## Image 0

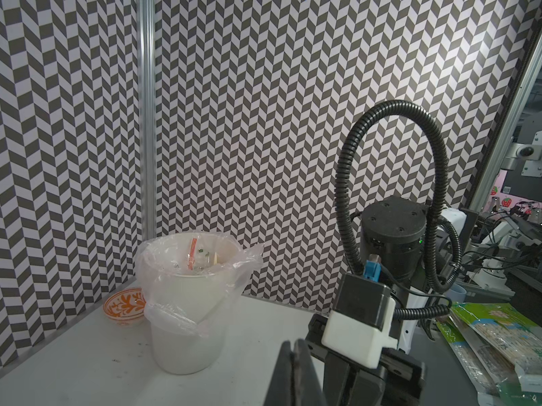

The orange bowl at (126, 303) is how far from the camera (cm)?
57.9 centimetres
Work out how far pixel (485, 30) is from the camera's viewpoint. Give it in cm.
55.7 centimetres
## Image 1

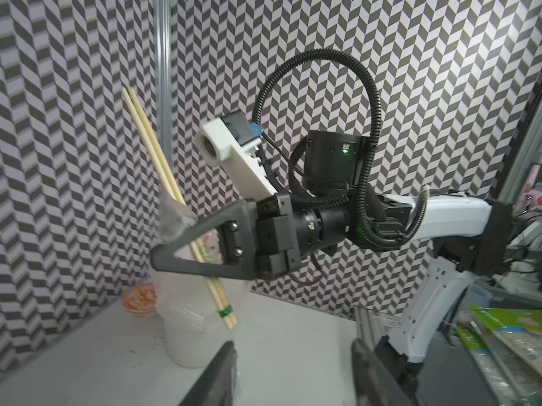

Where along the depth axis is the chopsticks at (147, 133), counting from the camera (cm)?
18.8 centimetres
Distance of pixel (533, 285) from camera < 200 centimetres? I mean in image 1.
yes
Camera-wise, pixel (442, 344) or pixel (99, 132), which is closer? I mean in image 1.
pixel (99, 132)
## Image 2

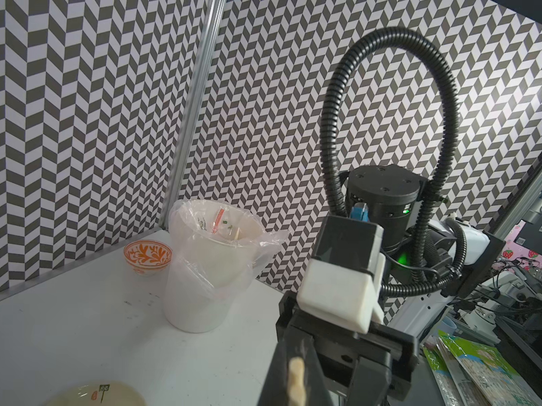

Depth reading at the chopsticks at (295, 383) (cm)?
6.3 centimetres
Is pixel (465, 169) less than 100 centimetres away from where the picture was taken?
yes
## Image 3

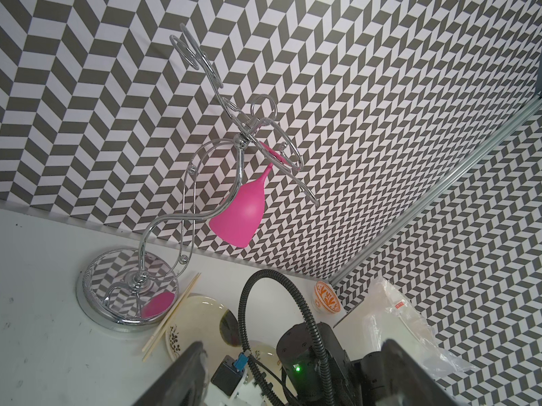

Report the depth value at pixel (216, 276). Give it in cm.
56.5 centimetres
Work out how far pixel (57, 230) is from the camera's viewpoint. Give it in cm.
40.5 centimetres
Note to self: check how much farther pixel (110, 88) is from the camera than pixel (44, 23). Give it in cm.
5.3 centimetres
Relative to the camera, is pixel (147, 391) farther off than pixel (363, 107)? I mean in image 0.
no
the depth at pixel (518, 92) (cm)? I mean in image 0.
55.5 centimetres
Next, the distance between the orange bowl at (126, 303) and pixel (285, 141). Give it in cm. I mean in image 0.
58.5 centimetres
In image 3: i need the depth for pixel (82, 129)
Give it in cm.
36.5 centimetres
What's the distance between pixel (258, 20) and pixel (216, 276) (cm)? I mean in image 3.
49.0 centimetres
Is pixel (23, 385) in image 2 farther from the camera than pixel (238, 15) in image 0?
no
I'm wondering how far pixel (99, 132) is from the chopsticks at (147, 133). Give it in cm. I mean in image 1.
47.4 centimetres
